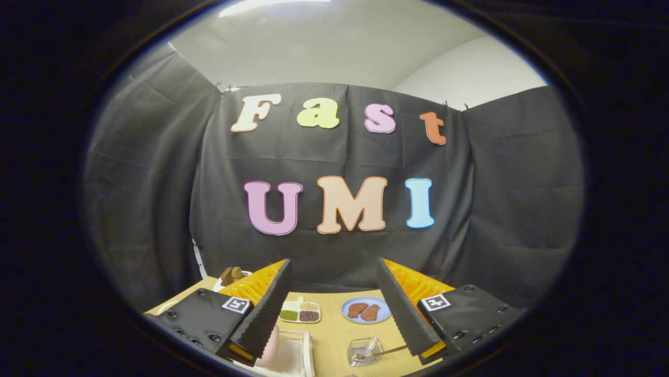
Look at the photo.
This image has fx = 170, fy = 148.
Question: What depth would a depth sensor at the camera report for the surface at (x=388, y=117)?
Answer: Around 969 mm

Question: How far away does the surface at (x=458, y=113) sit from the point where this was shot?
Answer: Around 969 mm

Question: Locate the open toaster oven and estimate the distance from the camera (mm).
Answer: Not visible

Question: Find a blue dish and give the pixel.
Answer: (x=366, y=310)

